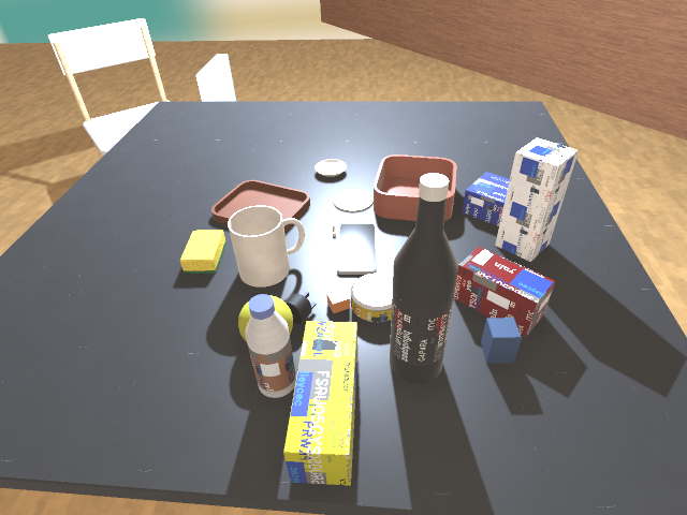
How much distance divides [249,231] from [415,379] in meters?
0.393

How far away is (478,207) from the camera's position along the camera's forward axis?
92.5 centimetres

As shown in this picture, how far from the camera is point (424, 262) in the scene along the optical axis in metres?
0.518

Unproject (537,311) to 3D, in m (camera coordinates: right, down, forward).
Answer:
(0.284, 0.080, 0.681)

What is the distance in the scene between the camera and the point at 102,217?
99.3cm

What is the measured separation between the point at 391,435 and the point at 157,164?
0.909 metres

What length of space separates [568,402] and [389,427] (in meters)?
0.241

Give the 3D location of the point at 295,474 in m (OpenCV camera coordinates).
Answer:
(-0.055, 0.249, 0.532)

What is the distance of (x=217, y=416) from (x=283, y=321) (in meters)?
0.163

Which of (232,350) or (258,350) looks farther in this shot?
(232,350)

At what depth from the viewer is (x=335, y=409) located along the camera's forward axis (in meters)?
0.538

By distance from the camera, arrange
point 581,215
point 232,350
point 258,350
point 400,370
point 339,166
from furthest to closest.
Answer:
point 339,166
point 581,215
point 232,350
point 400,370
point 258,350

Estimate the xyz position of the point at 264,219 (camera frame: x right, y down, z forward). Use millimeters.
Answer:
(-140, -67, 821)

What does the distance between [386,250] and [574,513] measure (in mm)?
498

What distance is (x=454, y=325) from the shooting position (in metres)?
0.723

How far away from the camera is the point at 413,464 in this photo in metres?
0.558

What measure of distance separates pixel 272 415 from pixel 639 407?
0.480 metres

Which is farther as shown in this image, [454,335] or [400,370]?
[454,335]

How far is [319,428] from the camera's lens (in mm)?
520

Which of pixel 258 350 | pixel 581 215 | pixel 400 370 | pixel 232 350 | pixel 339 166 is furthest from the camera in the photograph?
pixel 339 166

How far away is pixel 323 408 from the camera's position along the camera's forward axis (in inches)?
21.24

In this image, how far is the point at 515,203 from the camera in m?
0.794
